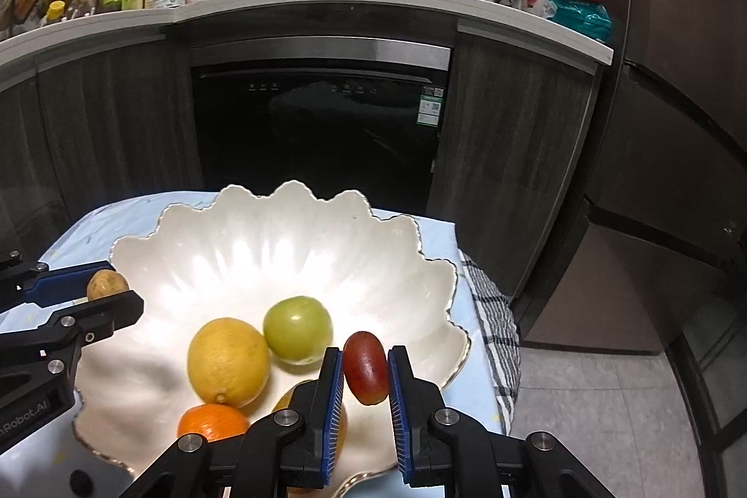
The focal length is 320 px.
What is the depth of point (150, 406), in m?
0.172
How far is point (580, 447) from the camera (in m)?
0.601
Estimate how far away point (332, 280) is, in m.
0.287
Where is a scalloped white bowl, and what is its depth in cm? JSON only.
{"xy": [243, 253], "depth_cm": 29.3}
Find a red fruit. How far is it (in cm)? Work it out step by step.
Position in the image: (364, 363)
Edges: (358, 331), (372, 405)
Apparent size = √((372 − 358)² + (405 − 331)²) = 75 px
True size ≈ 2.9 cm
Depth = focal length × true size / apparent size = 320 × 2.9 / 75 = 12.4 cm
